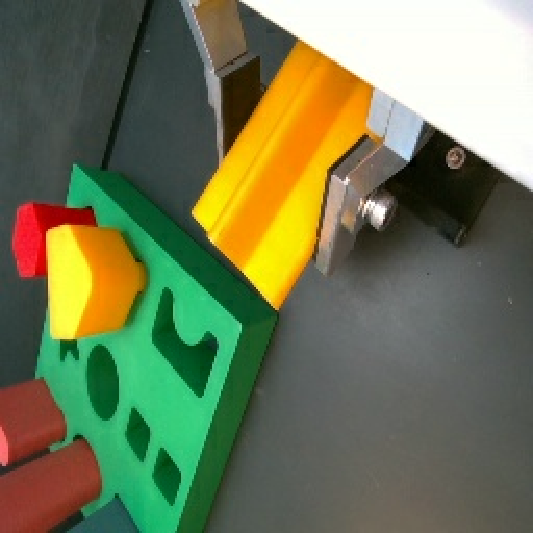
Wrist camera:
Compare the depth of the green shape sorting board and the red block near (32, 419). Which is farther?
red block
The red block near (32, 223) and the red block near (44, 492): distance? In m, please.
0.167
